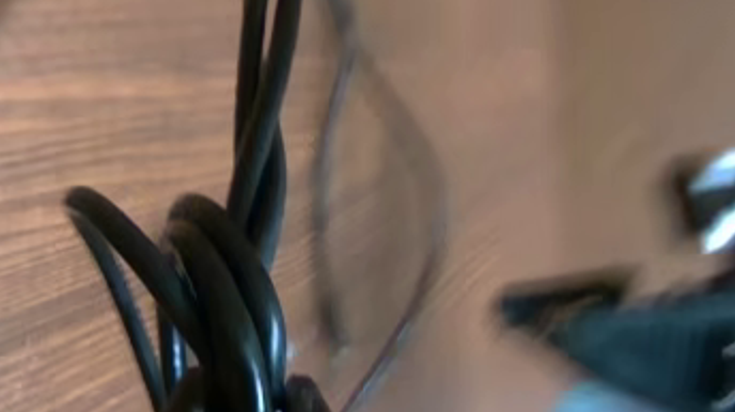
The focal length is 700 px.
- In the actual world, the surface at (x=682, y=349) is how far from the surface at (x=116, y=331)?
(1) 39.9 cm (2) 21.3 cm
- 2
- Tell me if the surface at (x=360, y=197) is beyond 50 cm from the camera.
(1) No (2) Yes
- 1
- Which is farther out, the surface at (x=116, y=331) or the surface at (x=682, y=349)?
(1) the surface at (x=116, y=331) (2) the surface at (x=682, y=349)
- 2
